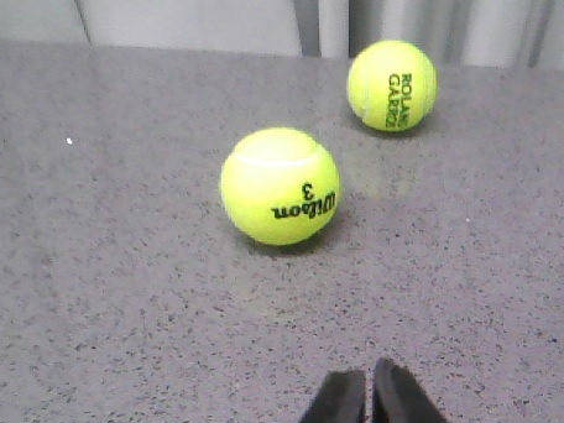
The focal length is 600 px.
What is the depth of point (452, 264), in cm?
36.8
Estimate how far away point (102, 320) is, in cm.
31.9
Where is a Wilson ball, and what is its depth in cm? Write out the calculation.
Pixel: (280, 176)
Opposite edges: (220, 186), (339, 186)
Span in the image = 339 - 220 = 119 px
Actual span ≈ 6.7 cm
Distance = focal length · actual span / span in the image = 600 · 6.7 / 119 = 33.8 cm
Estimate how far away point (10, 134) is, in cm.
45.3
